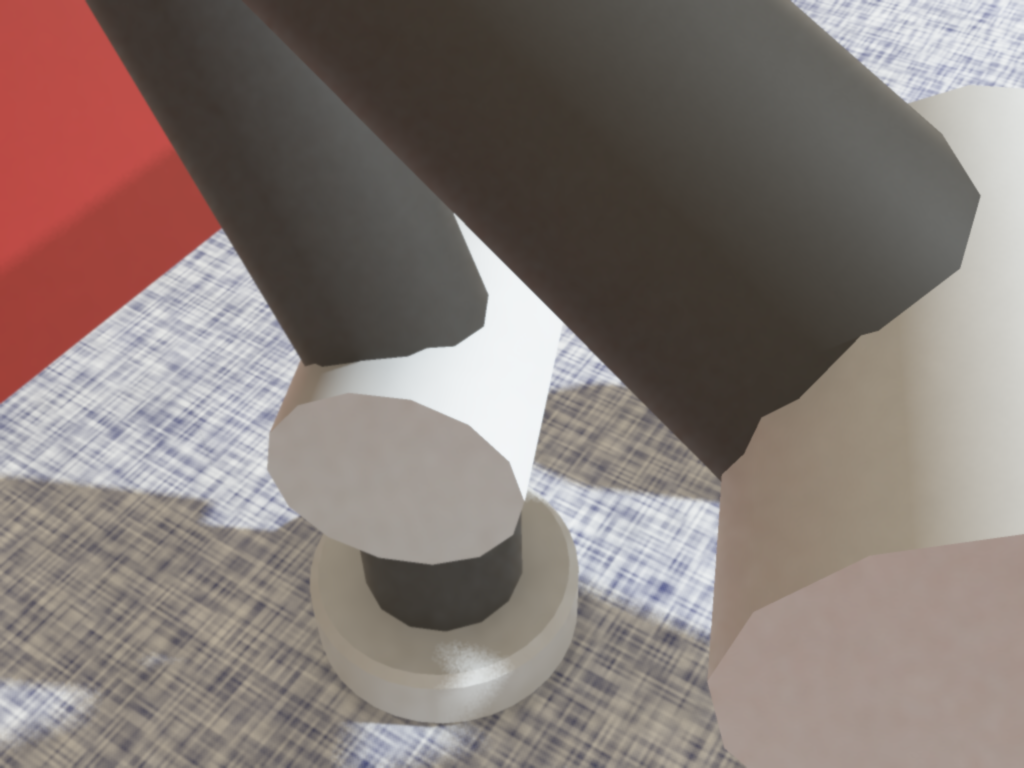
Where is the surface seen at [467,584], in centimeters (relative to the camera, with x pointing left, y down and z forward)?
(1.7, 7.7, 45.5)

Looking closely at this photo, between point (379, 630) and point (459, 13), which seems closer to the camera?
point (459, 13)

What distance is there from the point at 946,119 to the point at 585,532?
1.231ft

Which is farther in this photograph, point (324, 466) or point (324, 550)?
point (324, 550)

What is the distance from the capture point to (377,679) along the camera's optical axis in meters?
0.47

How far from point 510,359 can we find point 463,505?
0.05 meters

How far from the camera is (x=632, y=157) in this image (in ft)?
0.58

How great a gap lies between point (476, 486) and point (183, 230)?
4.583 feet

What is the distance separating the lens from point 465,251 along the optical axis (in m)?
0.38

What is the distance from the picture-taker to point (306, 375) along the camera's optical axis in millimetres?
380

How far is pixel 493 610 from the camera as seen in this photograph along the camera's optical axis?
1.569 feet

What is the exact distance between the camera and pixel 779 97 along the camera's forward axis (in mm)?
176

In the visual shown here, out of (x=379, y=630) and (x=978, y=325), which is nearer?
(x=978, y=325)

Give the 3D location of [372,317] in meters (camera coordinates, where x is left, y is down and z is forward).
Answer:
(0.042, -0.020, 0.356)

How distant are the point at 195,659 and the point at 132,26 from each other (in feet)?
0.98

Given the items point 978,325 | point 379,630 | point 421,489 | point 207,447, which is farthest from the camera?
point 207,447

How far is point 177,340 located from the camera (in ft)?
2.11

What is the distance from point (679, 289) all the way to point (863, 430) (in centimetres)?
3.7

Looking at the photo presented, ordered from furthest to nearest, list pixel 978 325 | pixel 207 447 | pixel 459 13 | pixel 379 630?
pixel 207 447 > pixel 379 630 > pixel 459 13 > pixel 978 325

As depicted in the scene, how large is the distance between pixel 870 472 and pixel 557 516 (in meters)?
0.37

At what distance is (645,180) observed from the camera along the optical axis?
0.18 m

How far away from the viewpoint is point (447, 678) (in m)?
0.46

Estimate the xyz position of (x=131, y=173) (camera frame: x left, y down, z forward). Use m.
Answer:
(0.570, -0.315, 1.774)
